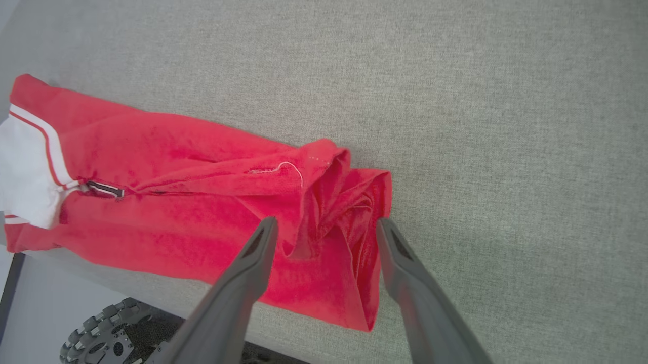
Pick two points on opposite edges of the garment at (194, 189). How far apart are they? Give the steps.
Real size ~ 12.2 cm
Opposite edges: (175, 277), (210, 122)
Apparent size = sqrt((210 - 175)**2 + (277 - 122)**2) = 159 px
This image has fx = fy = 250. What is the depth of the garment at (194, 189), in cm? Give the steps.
Distance from the camera = focal length * real size / apparent size = 250 * 12.2 / 159 = 19.2 cm
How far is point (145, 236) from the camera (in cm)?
19.9
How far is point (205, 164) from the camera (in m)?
0.19
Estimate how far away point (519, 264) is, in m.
0.14
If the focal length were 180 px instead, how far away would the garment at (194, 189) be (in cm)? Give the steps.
Distance from the camera = focal length * real size / apparent size = 180 * 12.2 / 159 = 13.8 cm
